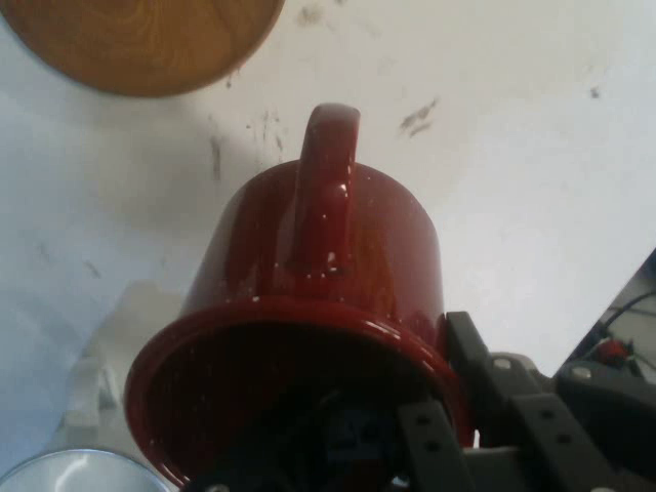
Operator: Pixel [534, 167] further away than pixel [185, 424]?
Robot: yes
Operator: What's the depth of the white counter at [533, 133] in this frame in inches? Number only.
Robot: 13.9
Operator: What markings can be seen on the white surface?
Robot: It has scattered dark scuffs and smudges.
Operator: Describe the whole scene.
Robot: A glossy dark red mug lies with its opening toward the camera, and black gripper fingers are at its rim. Behind it is a scuffed white surface with part of a round brown wooden object at the top left and the rim of a round, shiny object at the bottom left. Some dark clutter, including a cable, is visible past the surface's edge on the right.
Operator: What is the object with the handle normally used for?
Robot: It is normally used for holding drinks such as coffee or tea.
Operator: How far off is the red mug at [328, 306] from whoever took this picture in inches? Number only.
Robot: 5.1
